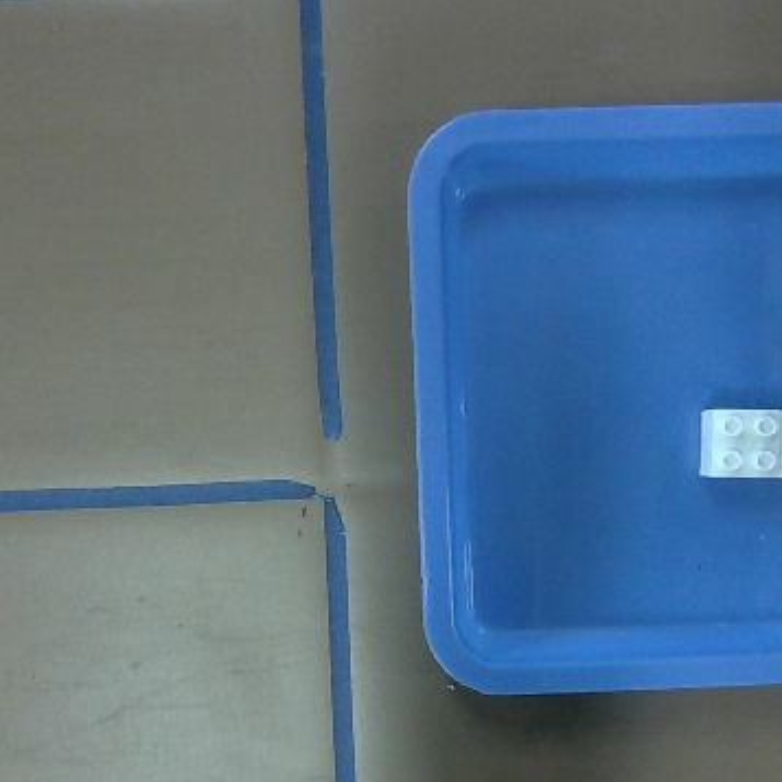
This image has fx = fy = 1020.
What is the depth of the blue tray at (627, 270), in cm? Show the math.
Actual size ≈ 26.2 cm
Edge pixels: (753, 106), (776, 679)
Size in pixels = sqrt((776 - 753)^2 + (679 - 106)^2) = 573 px
Depth = focal length * actual size / size in pixels = 1020 * 26.2 / 573 = 46.6 cm
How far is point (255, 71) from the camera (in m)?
0.48
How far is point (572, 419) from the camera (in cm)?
49.5
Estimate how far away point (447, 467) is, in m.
0.47
